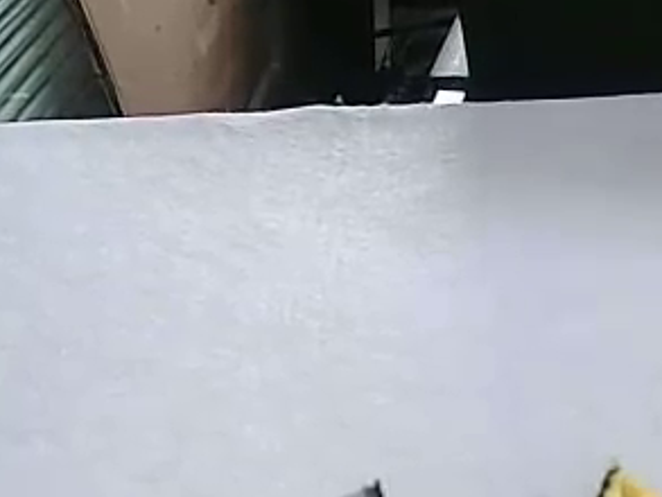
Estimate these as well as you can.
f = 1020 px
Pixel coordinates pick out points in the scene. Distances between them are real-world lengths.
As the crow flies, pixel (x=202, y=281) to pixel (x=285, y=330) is 0.047 m.
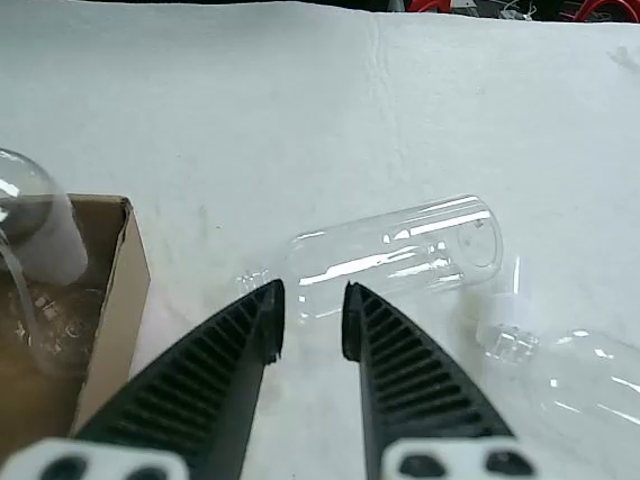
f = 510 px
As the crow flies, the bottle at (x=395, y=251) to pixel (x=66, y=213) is 0.148 m.
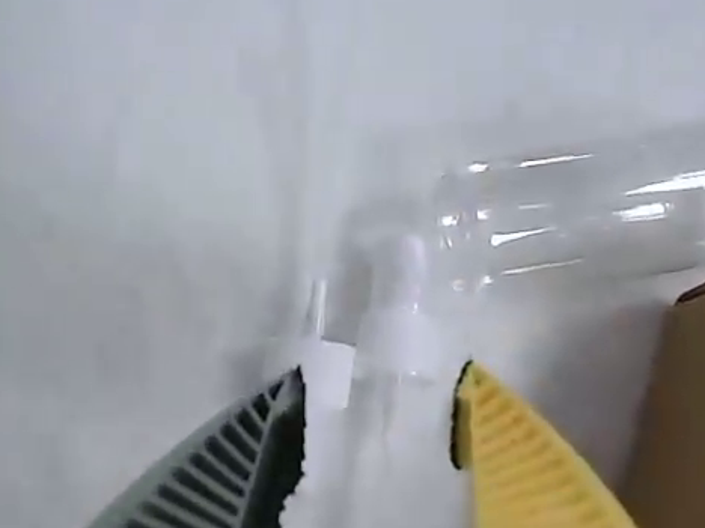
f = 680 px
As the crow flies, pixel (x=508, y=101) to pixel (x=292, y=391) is 0.138 m.
